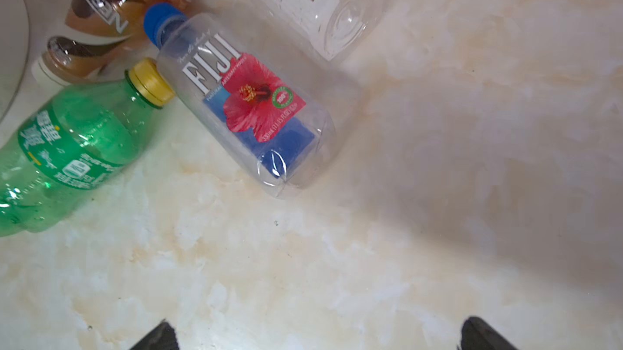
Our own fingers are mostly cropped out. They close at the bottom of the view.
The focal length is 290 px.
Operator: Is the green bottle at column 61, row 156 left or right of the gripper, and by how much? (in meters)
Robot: 0.167 m left
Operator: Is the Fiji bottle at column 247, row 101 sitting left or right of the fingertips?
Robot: left
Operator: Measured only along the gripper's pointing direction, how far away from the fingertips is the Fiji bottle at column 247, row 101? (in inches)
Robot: 4.4 in
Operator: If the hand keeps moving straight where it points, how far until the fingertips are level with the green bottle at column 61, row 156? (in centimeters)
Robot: 11.6 cm
